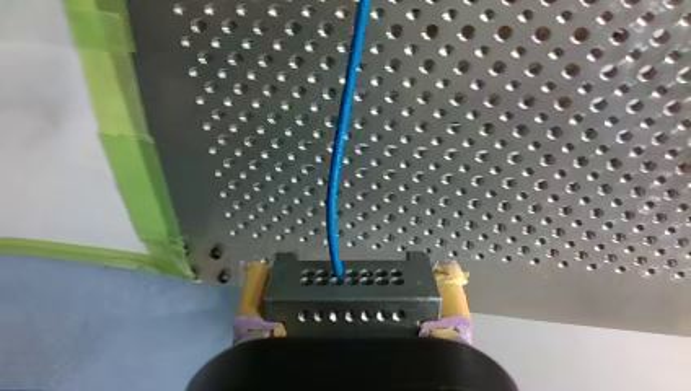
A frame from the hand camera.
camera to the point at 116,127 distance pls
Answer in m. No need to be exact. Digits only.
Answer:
0.36
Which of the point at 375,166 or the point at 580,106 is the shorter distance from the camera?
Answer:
point at 580,106
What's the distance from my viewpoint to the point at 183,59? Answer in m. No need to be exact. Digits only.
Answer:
0.31
